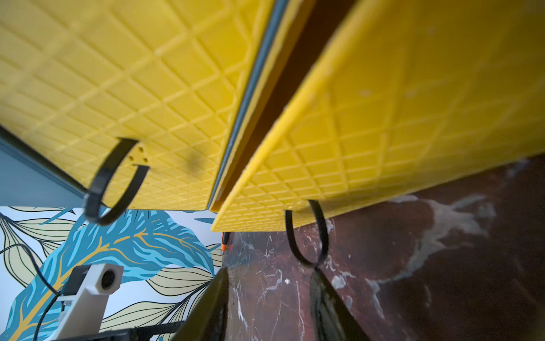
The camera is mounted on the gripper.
**Question:** how much left or right till im lined up with the yellow drawer seen at (417, 104)
**Answer:** right 3.1 centimetres

